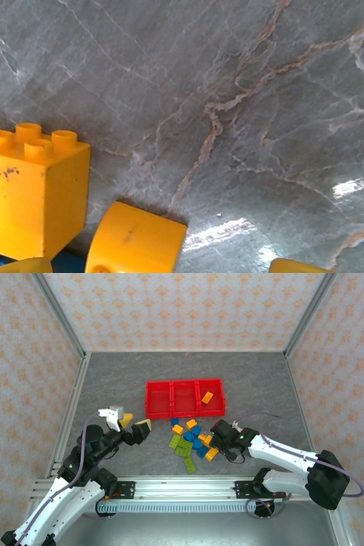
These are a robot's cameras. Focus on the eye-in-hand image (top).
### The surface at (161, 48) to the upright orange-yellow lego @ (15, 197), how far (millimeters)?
Around 71 mm.

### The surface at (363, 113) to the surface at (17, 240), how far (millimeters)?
Around 122 mm.

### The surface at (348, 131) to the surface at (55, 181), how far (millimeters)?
Around 98 mm.

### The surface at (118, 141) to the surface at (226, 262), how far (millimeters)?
Around 64 mm.

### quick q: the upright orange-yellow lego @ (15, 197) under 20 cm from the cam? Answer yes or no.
yes

